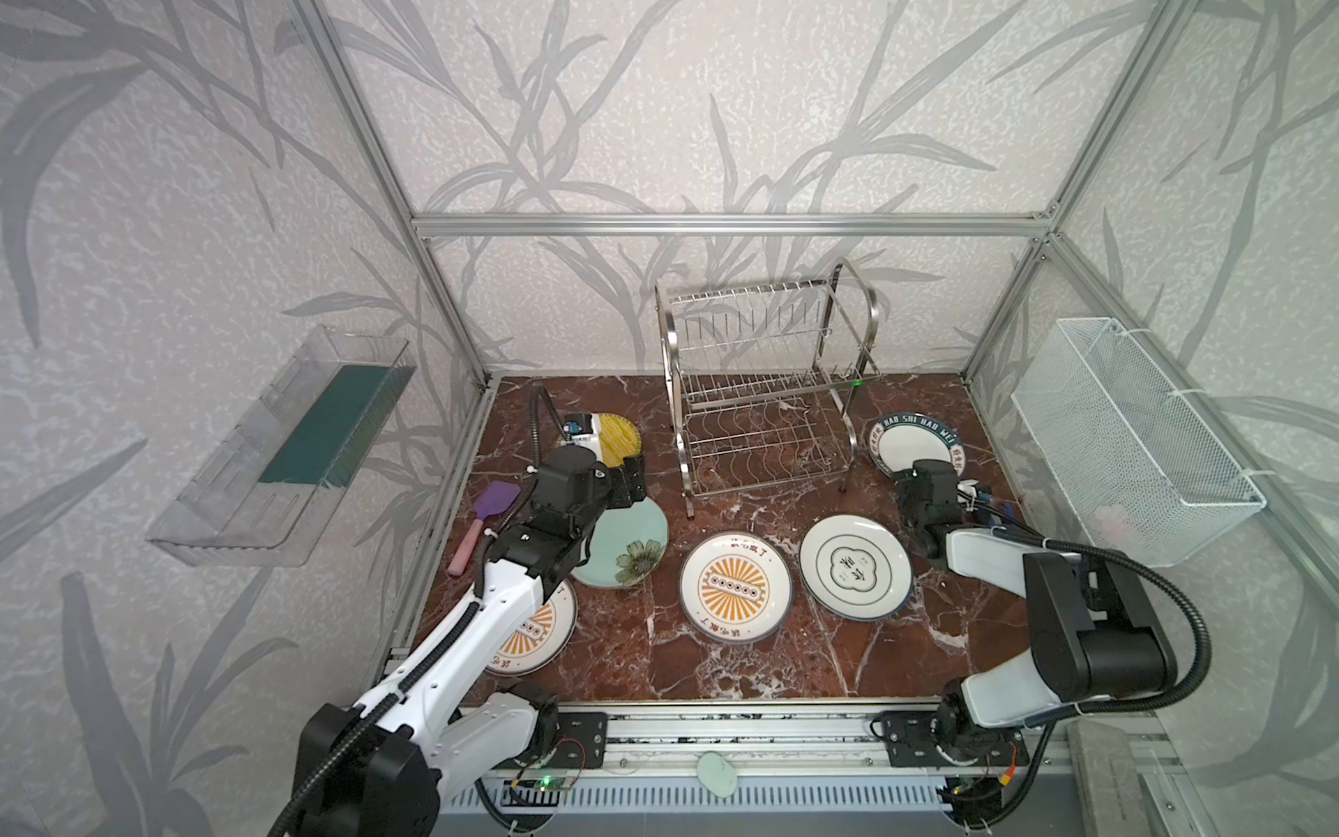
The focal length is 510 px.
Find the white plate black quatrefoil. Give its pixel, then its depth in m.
(856, 568), 0.928 m
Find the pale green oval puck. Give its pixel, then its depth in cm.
(712, 768), 71.4 cm
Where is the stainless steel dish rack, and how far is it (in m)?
(760, 393), 0.762 m
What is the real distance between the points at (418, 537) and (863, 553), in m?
0.861
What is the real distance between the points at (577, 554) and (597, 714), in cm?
32.5
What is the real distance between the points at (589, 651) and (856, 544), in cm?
50.5
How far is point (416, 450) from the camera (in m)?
1.021
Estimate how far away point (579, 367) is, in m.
1.279
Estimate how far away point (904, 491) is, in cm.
87.8
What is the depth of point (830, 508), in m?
1.011
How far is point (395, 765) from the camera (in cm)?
38.1
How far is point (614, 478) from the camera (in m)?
0.717
